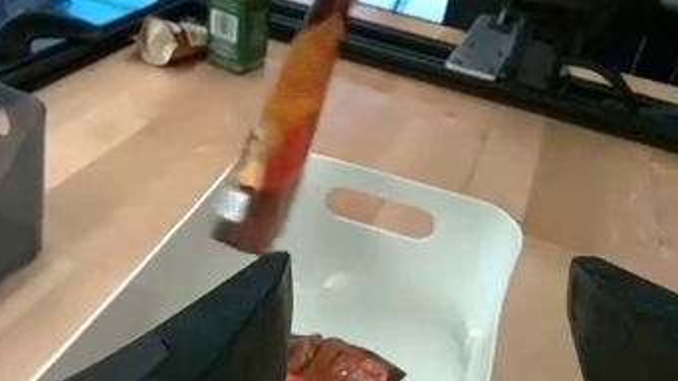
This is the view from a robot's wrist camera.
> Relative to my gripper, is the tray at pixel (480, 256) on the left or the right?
right
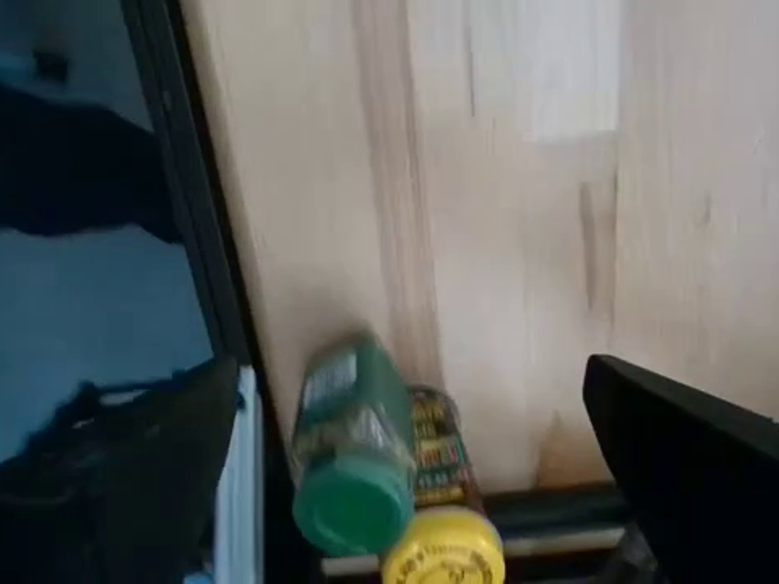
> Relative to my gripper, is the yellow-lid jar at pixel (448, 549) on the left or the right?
right
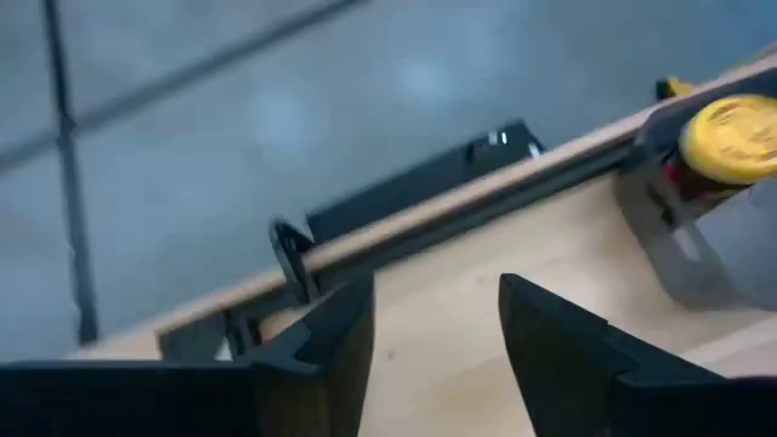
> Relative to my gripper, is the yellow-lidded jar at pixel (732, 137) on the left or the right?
right
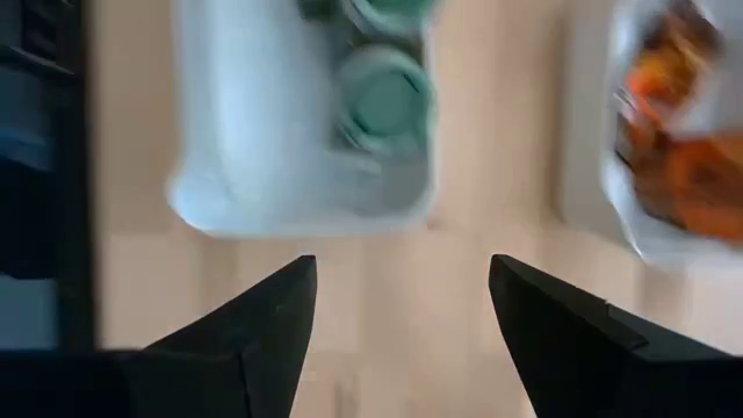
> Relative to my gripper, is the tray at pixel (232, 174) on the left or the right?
left
